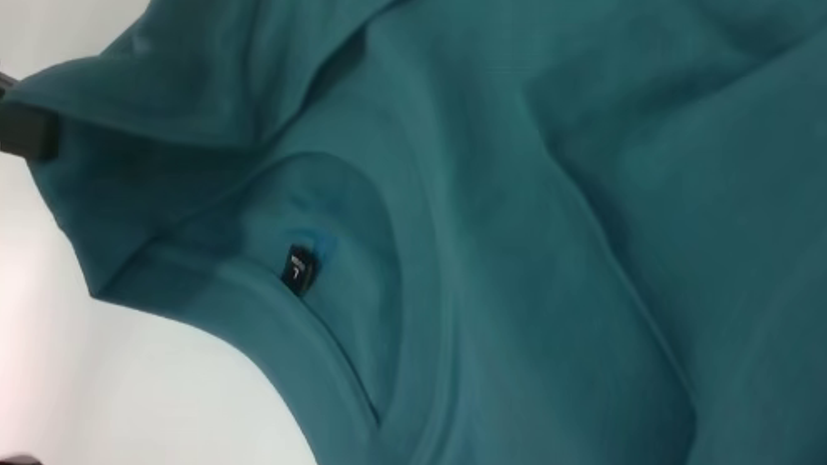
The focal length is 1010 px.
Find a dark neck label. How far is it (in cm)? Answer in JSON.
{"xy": [294, 265], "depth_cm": 36.6}
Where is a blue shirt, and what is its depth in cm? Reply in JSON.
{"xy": [654, 192], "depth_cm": 27.1}
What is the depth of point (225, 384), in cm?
37.8
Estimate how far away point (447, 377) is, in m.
0.30
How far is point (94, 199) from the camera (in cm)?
38.9
